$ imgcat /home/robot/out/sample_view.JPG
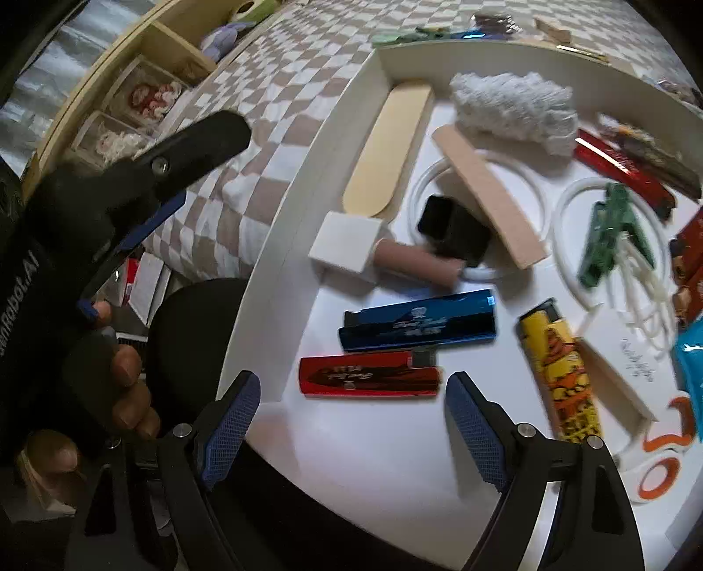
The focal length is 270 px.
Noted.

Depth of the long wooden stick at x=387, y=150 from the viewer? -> 172 millimeters.
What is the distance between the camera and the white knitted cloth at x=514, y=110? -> 110 millimeters.
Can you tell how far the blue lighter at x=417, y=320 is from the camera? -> 139 millimeters.
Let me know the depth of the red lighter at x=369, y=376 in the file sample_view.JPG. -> 146 millimeters.
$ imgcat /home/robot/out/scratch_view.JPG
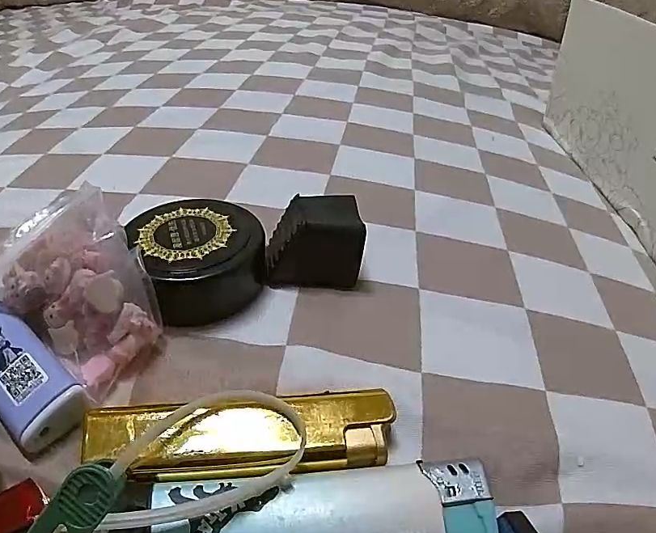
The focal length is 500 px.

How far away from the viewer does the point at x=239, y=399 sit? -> 113 millimeters.
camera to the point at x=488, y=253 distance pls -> 197 millimeters.
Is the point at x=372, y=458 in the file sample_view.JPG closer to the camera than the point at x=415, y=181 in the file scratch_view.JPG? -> Yes.
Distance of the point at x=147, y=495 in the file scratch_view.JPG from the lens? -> 96 millimeters.
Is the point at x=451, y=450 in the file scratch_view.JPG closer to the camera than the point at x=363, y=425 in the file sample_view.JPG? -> Yes.
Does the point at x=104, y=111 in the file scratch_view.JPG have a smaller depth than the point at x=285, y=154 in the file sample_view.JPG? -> No.
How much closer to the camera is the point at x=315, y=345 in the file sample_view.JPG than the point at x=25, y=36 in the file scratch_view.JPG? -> 372 millimeters.
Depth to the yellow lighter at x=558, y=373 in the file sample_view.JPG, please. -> 101 millimeters.
